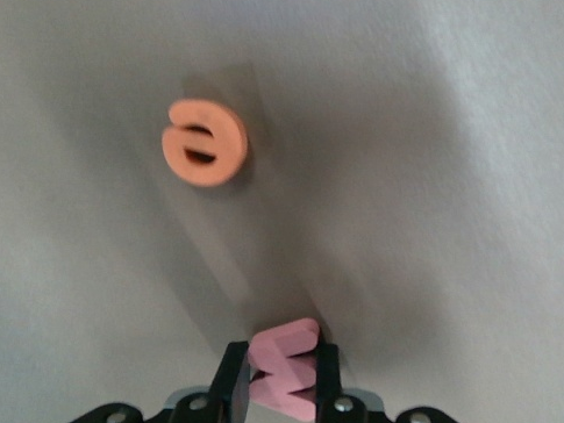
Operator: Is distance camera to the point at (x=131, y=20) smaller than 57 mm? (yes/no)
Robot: no
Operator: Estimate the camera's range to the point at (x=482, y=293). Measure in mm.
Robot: The depth is 143 mm.
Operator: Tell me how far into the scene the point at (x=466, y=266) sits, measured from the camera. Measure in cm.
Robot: That's 14.2 cm.
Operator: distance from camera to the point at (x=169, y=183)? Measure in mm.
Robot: 151 mm.
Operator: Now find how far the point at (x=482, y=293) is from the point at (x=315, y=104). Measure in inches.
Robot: I get 3.2 in.
